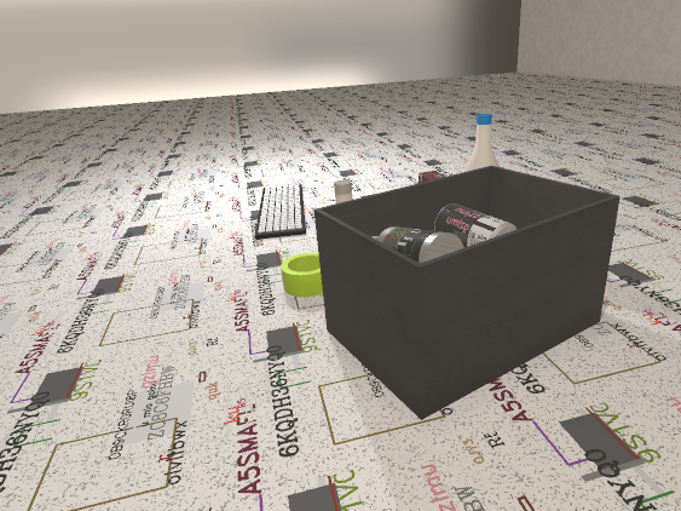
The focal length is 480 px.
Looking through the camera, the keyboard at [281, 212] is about 54.1 inches away.
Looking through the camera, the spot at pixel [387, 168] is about 70.5 inches away.
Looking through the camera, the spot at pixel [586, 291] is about 28.3 inches away.
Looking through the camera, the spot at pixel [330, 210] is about 29.1 inches away.
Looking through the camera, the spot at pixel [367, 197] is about 30.2 inches away.
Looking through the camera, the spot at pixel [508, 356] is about 26.3 inches away.
